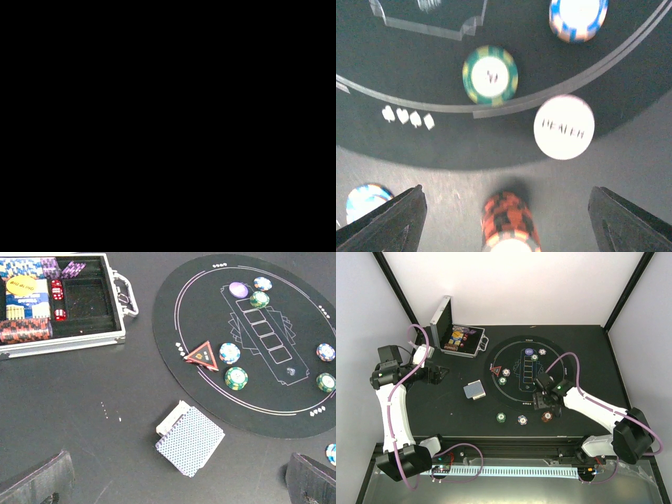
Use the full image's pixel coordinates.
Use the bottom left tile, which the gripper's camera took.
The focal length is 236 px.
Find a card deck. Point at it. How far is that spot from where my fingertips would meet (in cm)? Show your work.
Where the fingertips would meet: at (179, 467), depth ~ 9.6 cm
Card deck: at (190, 439), depth ~ 34.8 cm
Forward = object depth - fingertip depth = 34.8 - 9.6 = 25.2 cm
Right of the fingertips ~ 1.7 cm
Down from the fingertips ~ 4.6 cm
Straight-line distance = sqrt(forward**2 + right**2 + down**2) = sqrt(25.2**2 + 1.7**2 + 4.6**2) = 25.7 cm
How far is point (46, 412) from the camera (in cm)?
35.8
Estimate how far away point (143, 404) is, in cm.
39.2
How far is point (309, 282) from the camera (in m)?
0.629
